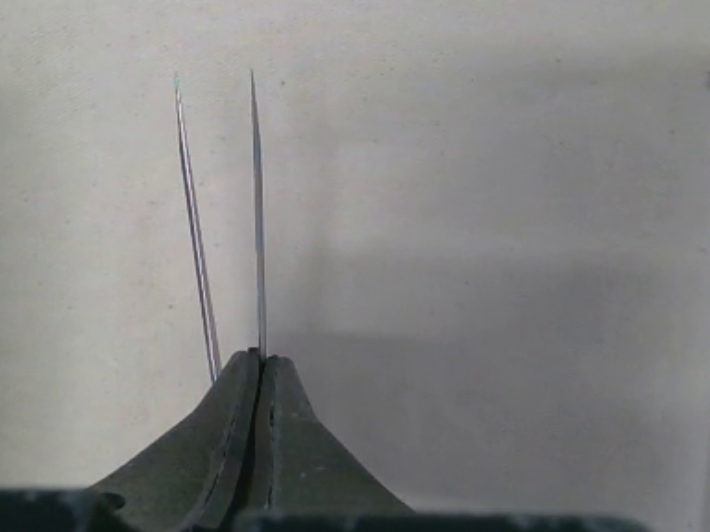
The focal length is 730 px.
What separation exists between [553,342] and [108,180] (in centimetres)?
10.7

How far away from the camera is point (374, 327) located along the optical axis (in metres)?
0.164

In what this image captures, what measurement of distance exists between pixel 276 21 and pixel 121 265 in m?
0.065

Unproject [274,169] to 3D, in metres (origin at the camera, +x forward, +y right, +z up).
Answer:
(0.161, -0.018, 0.022)

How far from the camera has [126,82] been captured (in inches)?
6.26

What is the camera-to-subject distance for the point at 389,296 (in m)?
0.164

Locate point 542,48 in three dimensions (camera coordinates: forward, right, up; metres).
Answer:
(0.160, 0.040, 0.047)

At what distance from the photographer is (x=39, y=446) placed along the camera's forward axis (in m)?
0.166

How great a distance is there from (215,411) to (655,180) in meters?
0.110

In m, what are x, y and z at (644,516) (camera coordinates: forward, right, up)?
(0.169, 0.066, -0.057)

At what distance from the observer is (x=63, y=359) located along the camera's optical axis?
0.539 ft

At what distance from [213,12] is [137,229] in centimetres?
5.1

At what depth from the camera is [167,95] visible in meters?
0.159

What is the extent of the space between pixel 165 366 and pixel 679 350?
116 mm

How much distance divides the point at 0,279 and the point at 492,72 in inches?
4.76

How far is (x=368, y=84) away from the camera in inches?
6.29

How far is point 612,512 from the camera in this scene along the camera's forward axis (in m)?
0.169

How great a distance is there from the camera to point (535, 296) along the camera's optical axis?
0.538 ft
